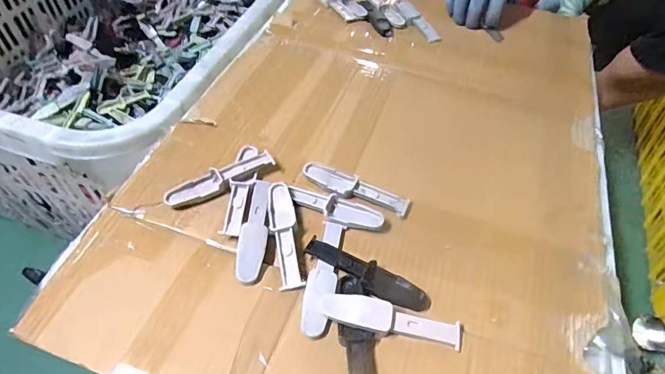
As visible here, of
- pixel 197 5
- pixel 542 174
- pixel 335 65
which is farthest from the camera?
pixel 197 5

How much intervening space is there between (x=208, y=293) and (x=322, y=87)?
0.936ft

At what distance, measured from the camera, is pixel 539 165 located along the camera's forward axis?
45.1 cm

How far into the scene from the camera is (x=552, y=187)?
43.0 centimetres

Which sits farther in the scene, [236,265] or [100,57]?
[100,57]

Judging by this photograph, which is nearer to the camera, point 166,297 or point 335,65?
point 166,297

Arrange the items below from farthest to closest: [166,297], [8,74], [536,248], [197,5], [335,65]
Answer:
[197,5] → [8,74] → [335,65] → [536,248] → [166,297]

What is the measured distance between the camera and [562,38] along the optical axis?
0.61 metres

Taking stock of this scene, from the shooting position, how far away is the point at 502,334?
0.33 meters

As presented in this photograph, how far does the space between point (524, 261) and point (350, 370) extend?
0.18 metres

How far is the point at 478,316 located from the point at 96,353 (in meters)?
0.28

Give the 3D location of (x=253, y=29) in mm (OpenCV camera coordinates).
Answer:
(-114, -227, 621)

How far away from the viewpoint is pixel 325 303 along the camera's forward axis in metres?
0.32

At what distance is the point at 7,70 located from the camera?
2.840ft

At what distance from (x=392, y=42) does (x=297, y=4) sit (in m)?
0.16

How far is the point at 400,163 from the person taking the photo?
45.2 cm

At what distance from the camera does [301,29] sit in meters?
0.59

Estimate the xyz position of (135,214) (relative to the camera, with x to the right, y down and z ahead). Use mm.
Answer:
(-175, 25, 381)

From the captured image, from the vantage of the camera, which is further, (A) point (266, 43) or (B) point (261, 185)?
(A) point (266, 43)

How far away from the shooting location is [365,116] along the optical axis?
489 millimetres

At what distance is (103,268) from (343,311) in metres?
0.20

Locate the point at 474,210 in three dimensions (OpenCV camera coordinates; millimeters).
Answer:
(135, 22, 409)

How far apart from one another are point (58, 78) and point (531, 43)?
86.5 centimetres
